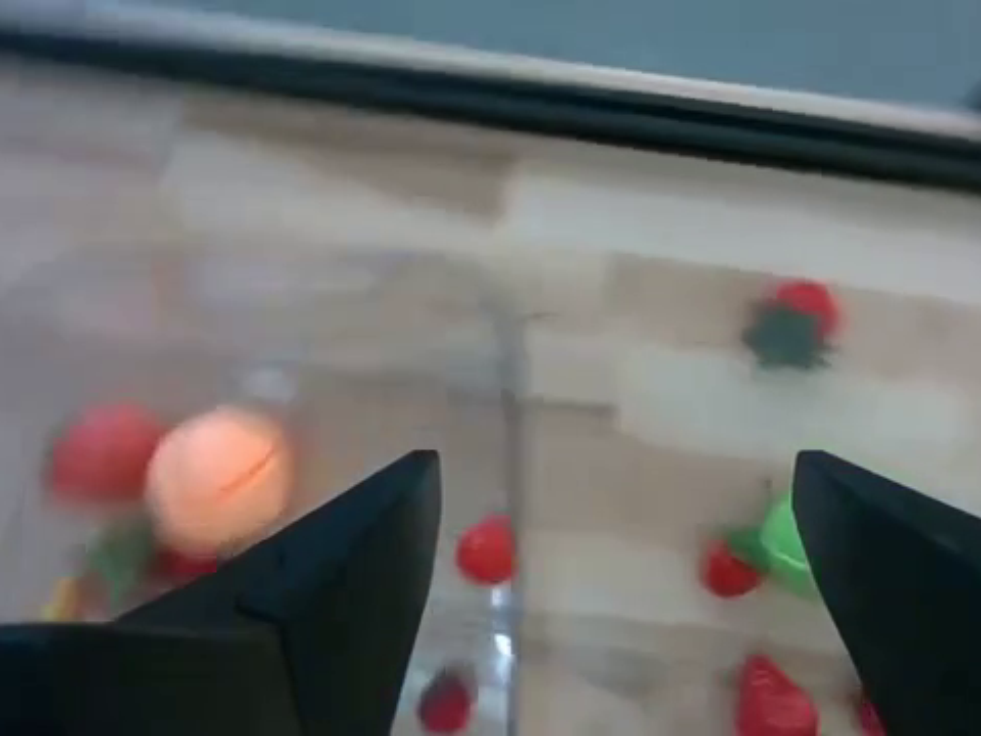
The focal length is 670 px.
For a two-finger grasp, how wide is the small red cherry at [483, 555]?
The width across the small red cherry at [483, 555] works out to 0.023 m.

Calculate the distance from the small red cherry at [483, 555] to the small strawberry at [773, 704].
The straight-line distance between the small red cherry at [483, 555] and the small strawberry at [773, 704] is 0.127 m.

